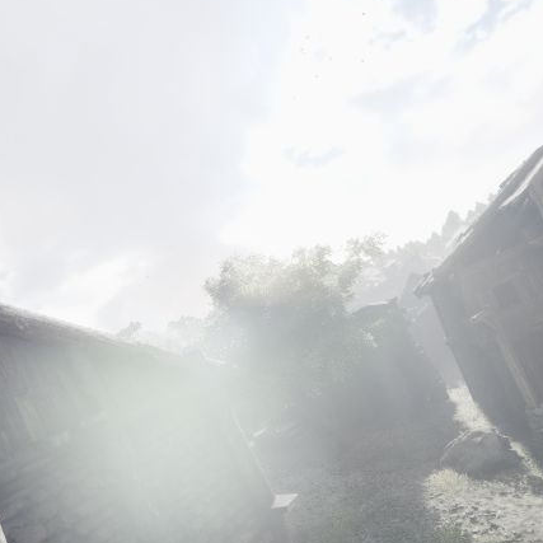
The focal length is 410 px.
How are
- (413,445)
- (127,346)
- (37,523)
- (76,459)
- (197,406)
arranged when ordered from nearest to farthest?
(37,523), (76,459), (127,346), (197,406), (413,445)

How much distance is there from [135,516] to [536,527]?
9.72 meters

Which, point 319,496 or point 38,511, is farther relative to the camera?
point 319,496

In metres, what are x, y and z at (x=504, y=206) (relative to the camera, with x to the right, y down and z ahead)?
(8.20, -2.17, 15.49)

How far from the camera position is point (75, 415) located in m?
5.95

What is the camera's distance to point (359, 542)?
11.2 m

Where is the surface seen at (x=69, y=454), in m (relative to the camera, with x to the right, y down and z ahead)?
(-3.01, 2.73, 5.58)

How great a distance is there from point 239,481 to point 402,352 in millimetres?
21012

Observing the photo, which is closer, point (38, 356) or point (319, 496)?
point (38, 356)

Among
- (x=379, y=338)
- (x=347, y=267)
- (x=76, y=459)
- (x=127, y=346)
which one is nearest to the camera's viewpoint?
(x=76, y=459)

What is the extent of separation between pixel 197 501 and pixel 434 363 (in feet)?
106

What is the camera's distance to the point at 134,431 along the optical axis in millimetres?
6525

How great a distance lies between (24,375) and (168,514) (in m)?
3.20

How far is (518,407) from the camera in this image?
15321mm

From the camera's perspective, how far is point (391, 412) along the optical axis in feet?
82.9

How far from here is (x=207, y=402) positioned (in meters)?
7.93

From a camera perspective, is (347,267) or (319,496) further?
(347,267)

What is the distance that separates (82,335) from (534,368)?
18053 millimetres

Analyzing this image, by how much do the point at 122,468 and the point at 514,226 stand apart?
15.5 metres

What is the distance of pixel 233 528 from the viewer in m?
7.01

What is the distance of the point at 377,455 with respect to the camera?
17.9 metres

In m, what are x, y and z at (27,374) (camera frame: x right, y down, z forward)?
(-3.68, 1.57, 5.72)

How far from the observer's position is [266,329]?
18.9m
